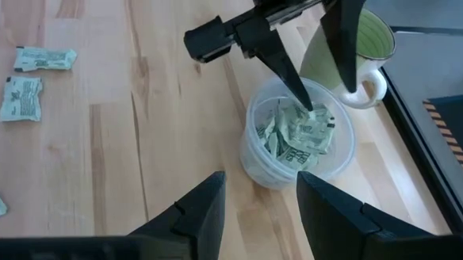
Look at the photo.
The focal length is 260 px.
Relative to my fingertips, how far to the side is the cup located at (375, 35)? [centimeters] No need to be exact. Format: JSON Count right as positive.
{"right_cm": 15}
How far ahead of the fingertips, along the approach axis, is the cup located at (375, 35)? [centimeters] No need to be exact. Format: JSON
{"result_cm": 24}
